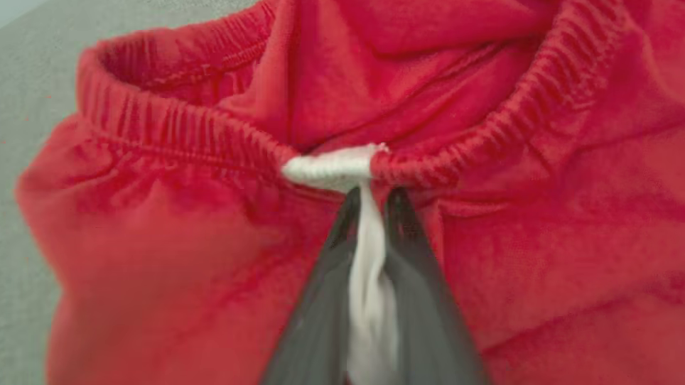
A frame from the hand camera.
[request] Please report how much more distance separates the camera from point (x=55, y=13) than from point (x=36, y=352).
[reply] 3.4 in
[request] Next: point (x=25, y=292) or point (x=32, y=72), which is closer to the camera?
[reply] point (x=25, y=292)
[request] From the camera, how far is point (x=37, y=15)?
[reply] 7.9 in
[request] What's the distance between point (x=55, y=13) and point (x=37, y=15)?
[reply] 0.5 in
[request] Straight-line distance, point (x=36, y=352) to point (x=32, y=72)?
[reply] 5.5 in
